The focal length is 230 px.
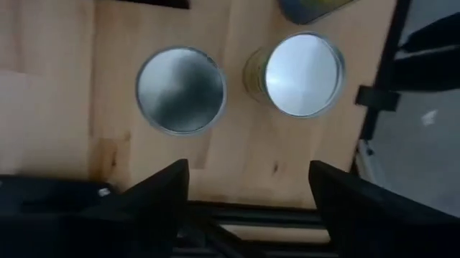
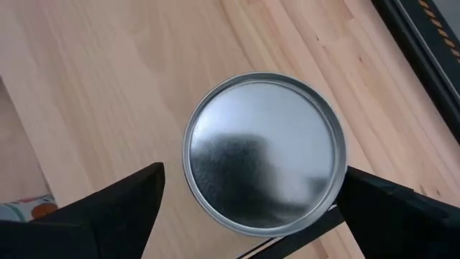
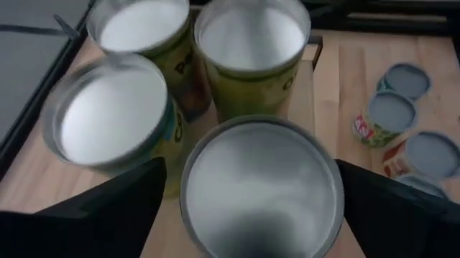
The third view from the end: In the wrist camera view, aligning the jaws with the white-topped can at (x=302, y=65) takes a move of 5 centimeters right and 4 centimeters up.
